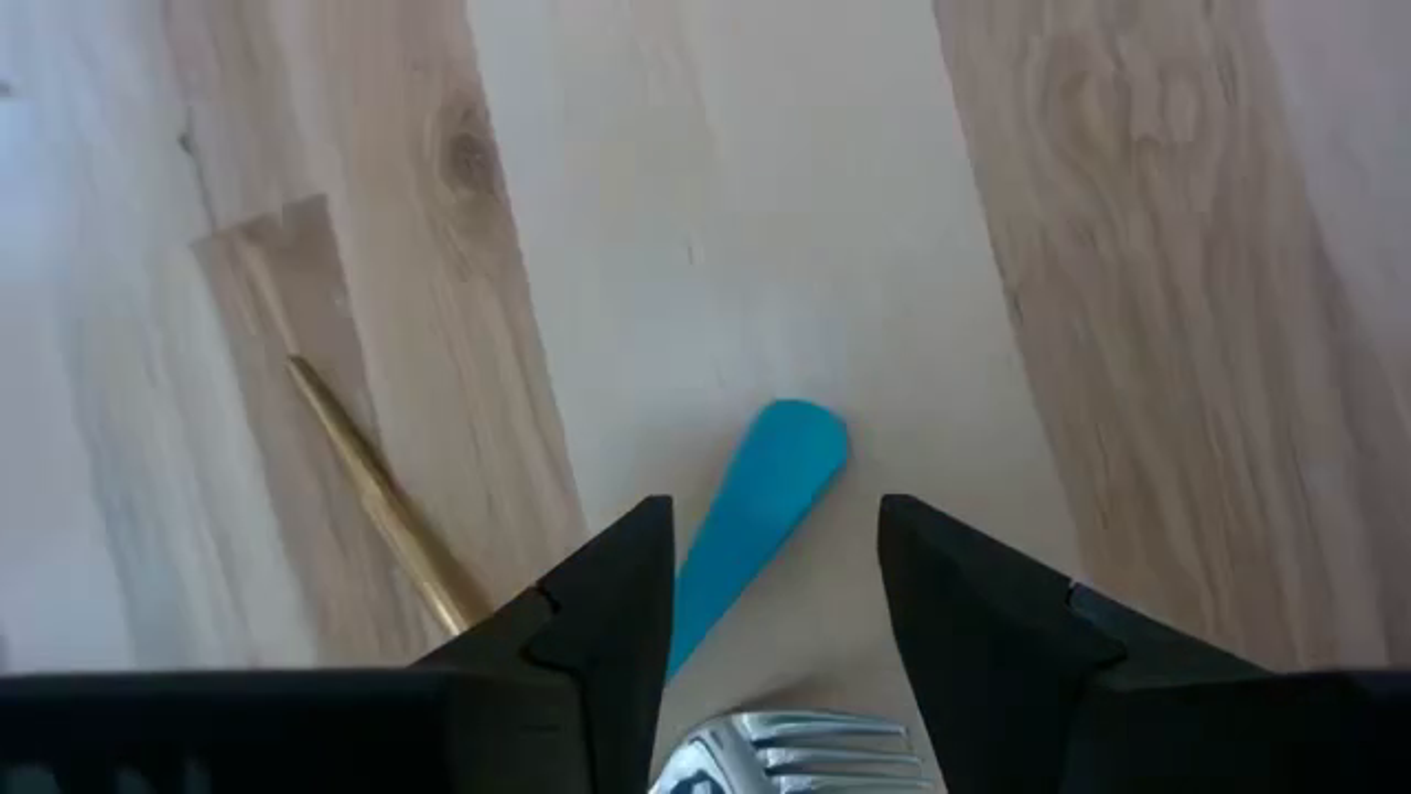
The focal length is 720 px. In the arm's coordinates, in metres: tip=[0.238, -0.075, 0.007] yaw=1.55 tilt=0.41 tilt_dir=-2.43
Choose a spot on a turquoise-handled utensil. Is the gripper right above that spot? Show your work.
Turquoise-handled utensil: pixel (750, 514)
Going straight down, the gripper lands at: (794, 512)
Gap right in the picture ≈ -0.008 m
Gap up in the picture ≈ 0.000 m
Picture right, in the arm's axes = (cos(yaw), sin(yaw)) = (cos(1.55), sin(1.55)) = (0.021, 1.000)
Picture up, in the arm's axes = (-sin(yaw), cos(yaw)) = (-1.000, 0.021)
Move = gap right × picture right + gap up × picture up = -0.008 × (0.021, 1.000) + 0.000 × (-1.000, 0.021) = (0.000, -0.008) m
New position = tip + move = (0.238, -0.075) + (0.000, -0.008) = (0.238, -0.083) m
Length of the move = √(0.000² + (-0.008)²) = 0.008 m
Lined up (within 0.02 m)? 0.008 < 0.02, so yes
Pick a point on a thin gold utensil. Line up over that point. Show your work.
Thin gold utensil: pixel (380, 501)
Going straight down, the gripper lands at: (794, 512)
Gap right in the picture ≈ -0.091 m
Gap up in the picture ≈ -0.003 m
Picture right, in the arm's axes = (cos(yaw), sin(yaw)) = (cos(1.55), sin(1.55)) = (0.021, 1.000)
Picture up, in the arm's axes = (-sin(yaw), cos(yaw)) = (-1.000, 0.021)
Move = gap right × picture right + gap up × picture up = -0.091 × (0.021, 1.000) + (-0.003) × (-1.000, 0.021) = (0.001, -0.091) m
New position = tip + move = (0.238, -0.075) + (0.001, -0.091) = (0.239, -0.166) m
Length of the move = √(0.001² + (-0.091)²) = 0.091 m
Lined up already (within 0.02 m)? 0.091 ≥ 0.02, so no
